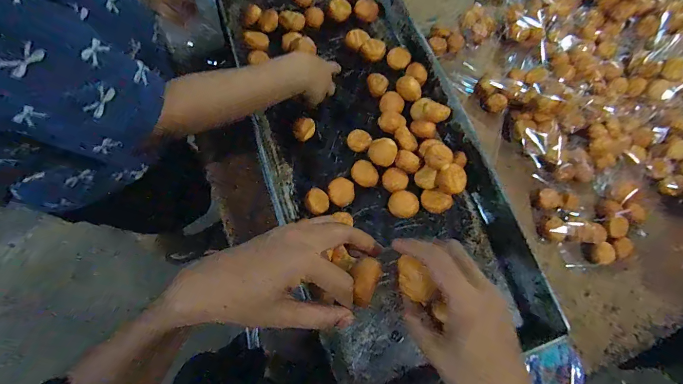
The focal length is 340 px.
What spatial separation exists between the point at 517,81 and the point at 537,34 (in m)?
0.156

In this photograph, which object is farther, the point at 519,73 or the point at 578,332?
the point at 519,73

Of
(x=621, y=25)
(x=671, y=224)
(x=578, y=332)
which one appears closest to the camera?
(x=578, y=332)

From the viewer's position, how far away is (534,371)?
0.533 metres

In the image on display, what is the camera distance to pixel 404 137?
635 mm

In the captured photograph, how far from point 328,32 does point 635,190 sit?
755 mm

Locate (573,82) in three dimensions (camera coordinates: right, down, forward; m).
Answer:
(0.575, -0.272, 0.849)

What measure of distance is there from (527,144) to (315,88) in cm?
49.3

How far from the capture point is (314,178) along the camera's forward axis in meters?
0.637

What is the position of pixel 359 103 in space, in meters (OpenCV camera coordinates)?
(0.036, -0.177, 0.684)

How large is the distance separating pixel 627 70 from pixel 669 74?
0.307 ft

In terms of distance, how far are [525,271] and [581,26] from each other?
750 mm

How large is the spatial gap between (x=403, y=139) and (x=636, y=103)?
652 millimetres

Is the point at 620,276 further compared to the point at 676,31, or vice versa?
the point at 676,31

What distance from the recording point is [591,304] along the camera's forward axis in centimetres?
71.5

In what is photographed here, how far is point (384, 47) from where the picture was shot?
0.711 m

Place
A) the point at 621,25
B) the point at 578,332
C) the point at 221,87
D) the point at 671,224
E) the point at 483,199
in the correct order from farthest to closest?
the point at 621,25 → the point at 671,224 → the point at 578,332 → the point at 483,199 → the point at 221,87

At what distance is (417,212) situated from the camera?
0.615 metres

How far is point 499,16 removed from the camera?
0.931 metres

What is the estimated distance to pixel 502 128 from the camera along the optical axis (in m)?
0.820

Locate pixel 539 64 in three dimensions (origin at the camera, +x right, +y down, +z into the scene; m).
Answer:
(0.515, -0.332, 0.890)

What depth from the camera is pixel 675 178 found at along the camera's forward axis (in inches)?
30.58

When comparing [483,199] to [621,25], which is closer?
[483,199]
